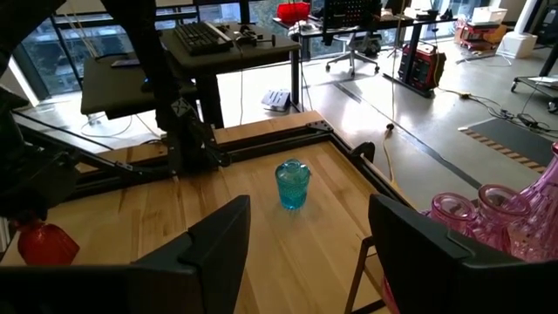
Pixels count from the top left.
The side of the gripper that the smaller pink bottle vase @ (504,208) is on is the right.
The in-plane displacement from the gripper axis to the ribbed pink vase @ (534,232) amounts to 0.226m right and 0.105m down.
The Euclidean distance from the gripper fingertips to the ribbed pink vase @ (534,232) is 0.281m.
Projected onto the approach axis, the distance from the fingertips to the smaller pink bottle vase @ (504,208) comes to 0.105m.
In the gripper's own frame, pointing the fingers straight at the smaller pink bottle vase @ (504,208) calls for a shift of 0.170m right and 0.065m down.
